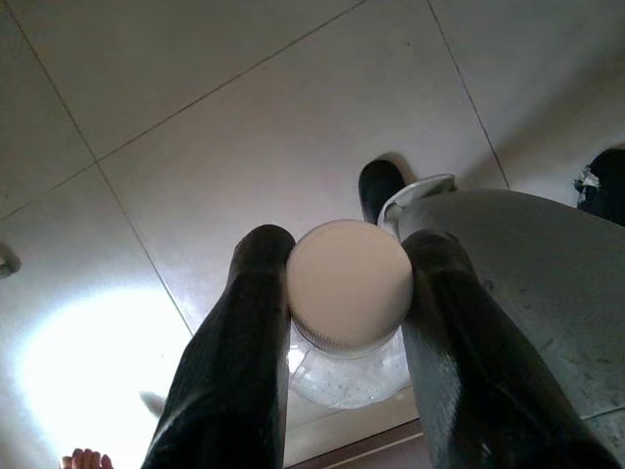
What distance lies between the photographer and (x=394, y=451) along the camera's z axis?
0.712 meters

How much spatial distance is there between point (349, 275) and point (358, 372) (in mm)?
33

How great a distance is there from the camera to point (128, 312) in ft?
2.348

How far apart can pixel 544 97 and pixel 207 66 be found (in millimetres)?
479

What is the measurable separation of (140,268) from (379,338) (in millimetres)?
684

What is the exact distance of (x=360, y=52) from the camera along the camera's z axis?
56.1 centimetres

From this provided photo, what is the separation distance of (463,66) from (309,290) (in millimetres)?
568

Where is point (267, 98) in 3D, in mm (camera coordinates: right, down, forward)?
(-68, -205, 588)

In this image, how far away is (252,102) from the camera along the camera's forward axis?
1.943 ft

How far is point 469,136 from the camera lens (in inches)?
22.30

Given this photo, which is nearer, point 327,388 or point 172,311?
point 327,388

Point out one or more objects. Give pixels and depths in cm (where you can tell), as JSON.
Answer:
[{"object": "clear jar", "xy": [350, 361]}, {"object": "pale round lid", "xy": [350, 283], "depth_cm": 8.4}, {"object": "tiled floor", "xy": [245, 126], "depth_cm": 60.1}]

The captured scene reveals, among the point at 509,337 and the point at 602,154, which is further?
the point at 602,154

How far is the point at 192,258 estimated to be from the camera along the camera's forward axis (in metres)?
0.669

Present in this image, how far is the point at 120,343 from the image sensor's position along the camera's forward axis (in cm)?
73.5

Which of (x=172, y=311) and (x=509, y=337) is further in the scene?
(x=172, y=311)

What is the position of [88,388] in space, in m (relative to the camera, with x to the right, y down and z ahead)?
(-0.435, 0.292, 0.773)

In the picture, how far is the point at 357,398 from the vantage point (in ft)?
0.374
